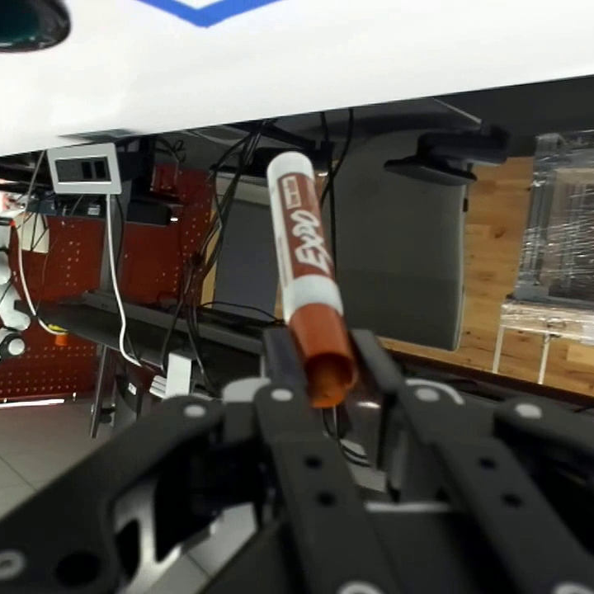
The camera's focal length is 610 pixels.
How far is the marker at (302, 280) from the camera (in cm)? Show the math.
True span ≈ 1.6 cm
Edge pixels: (280, 285), (332, 274)
Apparent span = sqrt((332 - 280)^2 + (285 - 274)^2) = 53 px
Distance from the camera = focal length * true span / apparent span = 610 * 1.6 / 53 = 18.4 cm
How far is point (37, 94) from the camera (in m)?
0.74
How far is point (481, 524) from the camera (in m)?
0.08
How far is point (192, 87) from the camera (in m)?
0.63
